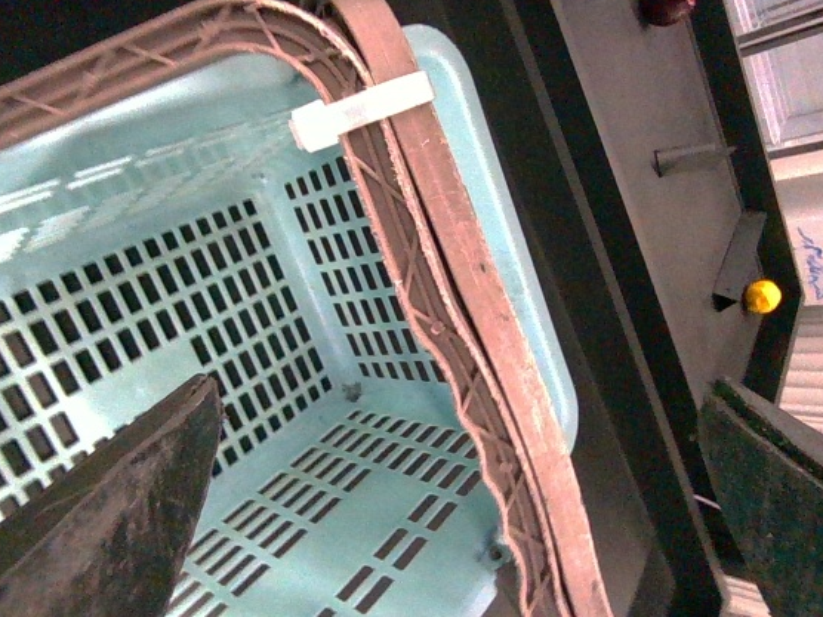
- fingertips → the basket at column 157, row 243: 34.0 centimeters
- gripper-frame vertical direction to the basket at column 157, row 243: down
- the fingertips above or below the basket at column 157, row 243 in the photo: below
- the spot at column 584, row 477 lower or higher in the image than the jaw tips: lower
